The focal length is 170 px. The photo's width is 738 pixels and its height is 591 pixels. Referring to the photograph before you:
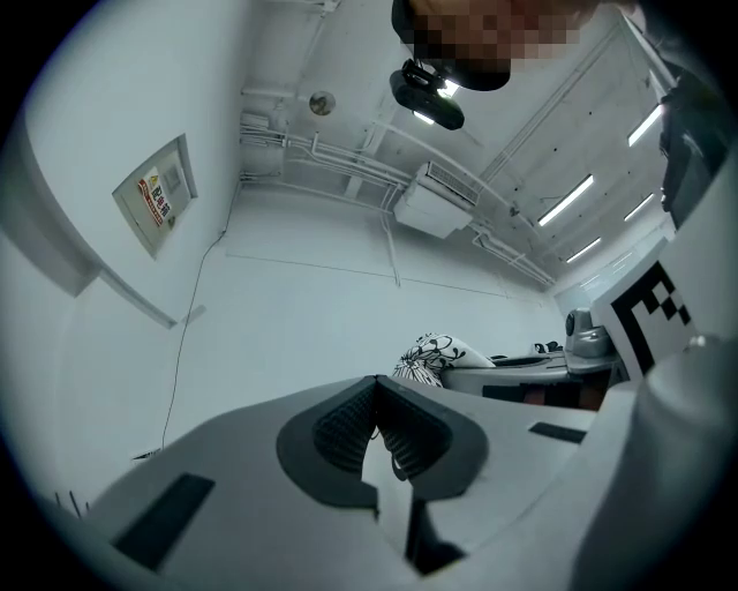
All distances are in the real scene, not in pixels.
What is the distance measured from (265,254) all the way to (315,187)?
1.05 m

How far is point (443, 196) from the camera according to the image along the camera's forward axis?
1.76 meters

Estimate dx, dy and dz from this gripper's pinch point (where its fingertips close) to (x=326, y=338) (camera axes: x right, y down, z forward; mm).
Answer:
(-321, 269, 1101)

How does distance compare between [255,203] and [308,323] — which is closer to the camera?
[308,323]

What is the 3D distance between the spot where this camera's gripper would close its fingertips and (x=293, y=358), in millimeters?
1139

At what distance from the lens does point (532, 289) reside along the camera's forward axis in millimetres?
3757

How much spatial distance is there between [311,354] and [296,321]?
26.0 centimetres

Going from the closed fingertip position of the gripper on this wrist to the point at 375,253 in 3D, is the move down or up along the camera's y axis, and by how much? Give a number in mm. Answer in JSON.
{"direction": "up", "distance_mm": 486}

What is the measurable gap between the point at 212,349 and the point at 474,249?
12.727 feet

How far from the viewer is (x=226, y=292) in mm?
1036

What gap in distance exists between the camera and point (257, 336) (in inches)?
40.03

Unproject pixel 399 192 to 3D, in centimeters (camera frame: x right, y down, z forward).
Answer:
(34.3, -120.6, 187.3)

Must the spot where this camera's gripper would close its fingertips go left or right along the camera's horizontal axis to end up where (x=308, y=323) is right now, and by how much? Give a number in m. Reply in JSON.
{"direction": "left", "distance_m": 0.454}

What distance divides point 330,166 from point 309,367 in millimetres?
1809

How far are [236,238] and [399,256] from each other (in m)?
1.64

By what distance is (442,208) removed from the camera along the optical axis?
187.7 cm

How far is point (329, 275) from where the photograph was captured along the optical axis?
146.1 cm

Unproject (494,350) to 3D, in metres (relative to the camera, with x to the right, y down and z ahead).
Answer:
(1.608, 0.733, 1.932)

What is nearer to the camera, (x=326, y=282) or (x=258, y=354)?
(x=258, y=354)

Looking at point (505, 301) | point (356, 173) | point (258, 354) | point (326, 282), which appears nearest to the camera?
point (258, 354)

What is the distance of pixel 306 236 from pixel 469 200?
6.249ft

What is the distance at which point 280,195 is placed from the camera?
1655 mm

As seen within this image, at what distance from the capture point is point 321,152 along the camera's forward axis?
1.40m

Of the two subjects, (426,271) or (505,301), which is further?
(505,301)

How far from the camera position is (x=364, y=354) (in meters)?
1.27

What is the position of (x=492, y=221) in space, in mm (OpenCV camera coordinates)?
(2246, -1343, 2674)

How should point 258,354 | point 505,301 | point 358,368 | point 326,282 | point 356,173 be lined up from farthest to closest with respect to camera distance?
point 505,301 → point 356,173 → point 326,282 → point 358,368 → point 258,354
